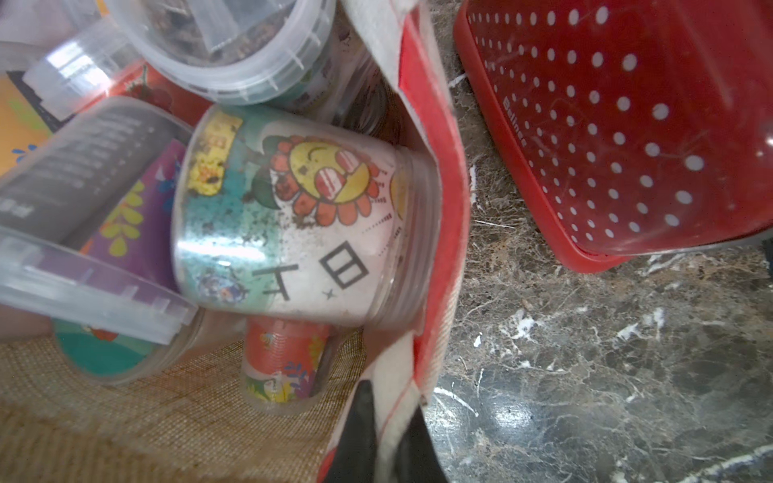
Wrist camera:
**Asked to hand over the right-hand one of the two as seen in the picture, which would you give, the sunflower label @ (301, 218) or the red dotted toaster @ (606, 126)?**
The red dotted toaster.

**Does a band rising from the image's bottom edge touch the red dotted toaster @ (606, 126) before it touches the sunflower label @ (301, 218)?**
No.

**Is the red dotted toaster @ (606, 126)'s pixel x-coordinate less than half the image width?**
No.

